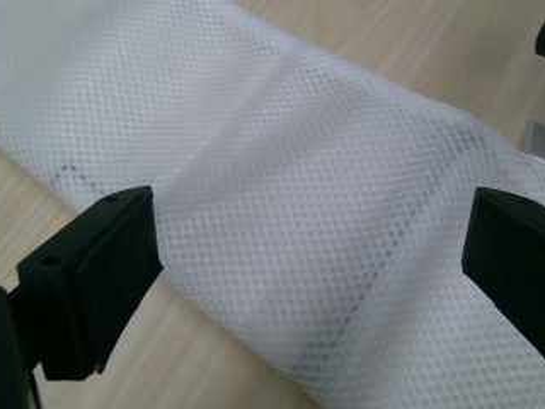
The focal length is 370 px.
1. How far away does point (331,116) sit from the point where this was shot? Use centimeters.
Close to 20.3 centimeters.
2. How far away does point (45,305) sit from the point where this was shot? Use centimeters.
Close to 6.5 centimeters.
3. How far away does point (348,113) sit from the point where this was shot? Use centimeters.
Close to 20.3 centimeters.
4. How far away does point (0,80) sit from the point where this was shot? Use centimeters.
Close to 22.5 centimeters.
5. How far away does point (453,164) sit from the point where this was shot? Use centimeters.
Close to 18.8 centimeters.
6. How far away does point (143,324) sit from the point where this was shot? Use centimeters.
Close to 17.3 centimeters.
